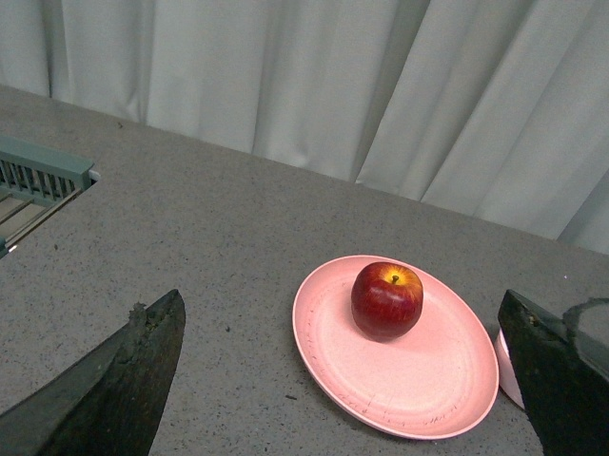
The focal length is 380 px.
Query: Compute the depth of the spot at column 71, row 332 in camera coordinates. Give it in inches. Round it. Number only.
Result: 14
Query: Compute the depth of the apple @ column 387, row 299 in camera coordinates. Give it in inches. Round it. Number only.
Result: 15
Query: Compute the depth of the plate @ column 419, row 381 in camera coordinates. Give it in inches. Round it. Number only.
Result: 15
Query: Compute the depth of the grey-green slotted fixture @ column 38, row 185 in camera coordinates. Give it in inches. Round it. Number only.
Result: 23
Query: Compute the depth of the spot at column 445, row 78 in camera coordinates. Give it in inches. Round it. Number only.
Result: 23
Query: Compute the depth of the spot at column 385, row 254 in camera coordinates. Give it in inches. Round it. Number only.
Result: 22
